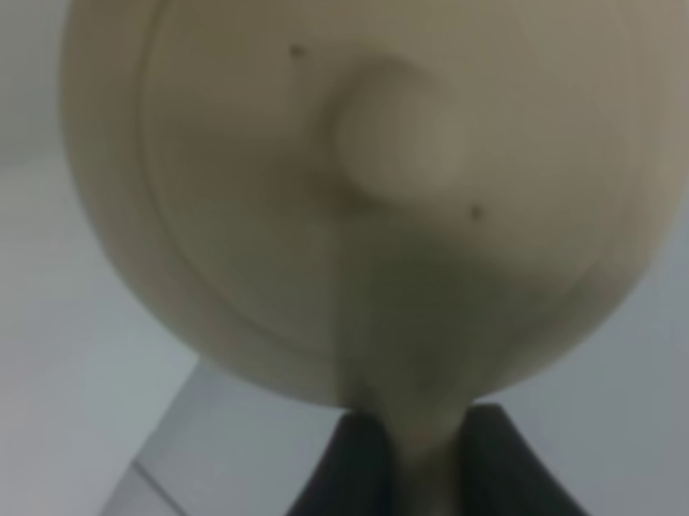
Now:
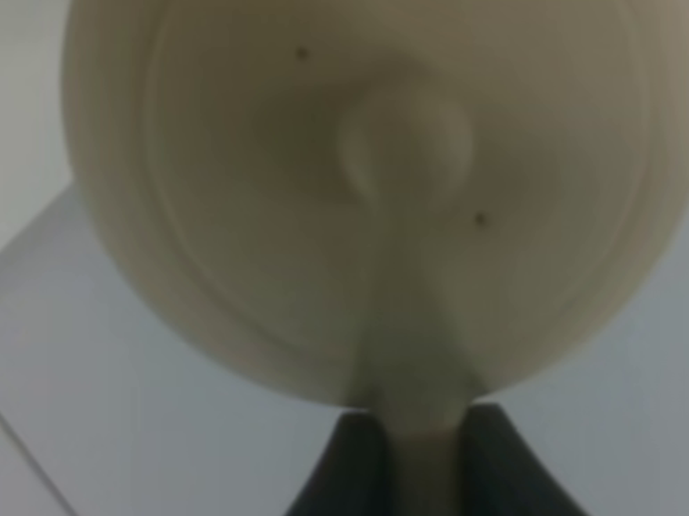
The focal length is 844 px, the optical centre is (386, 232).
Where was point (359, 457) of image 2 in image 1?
on the gripper
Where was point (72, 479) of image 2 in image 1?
out of view
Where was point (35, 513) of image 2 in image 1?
out of view
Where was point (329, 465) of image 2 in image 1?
on the gripper
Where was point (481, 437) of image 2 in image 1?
on the gripper
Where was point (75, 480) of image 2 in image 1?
out of view
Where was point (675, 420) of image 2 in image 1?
out of view
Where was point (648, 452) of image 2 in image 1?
out of view
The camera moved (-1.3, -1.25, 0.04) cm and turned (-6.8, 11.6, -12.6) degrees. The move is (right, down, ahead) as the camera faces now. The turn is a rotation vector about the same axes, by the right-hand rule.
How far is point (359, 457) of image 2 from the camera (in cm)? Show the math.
In image 1: it moves with the camera, so can't triangulate
Depth by eye ≈ 10.1 cm
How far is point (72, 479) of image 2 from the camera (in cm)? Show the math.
In image 1: out of view, so can't triangulate
Depth by eye ≈ 35.0 cm
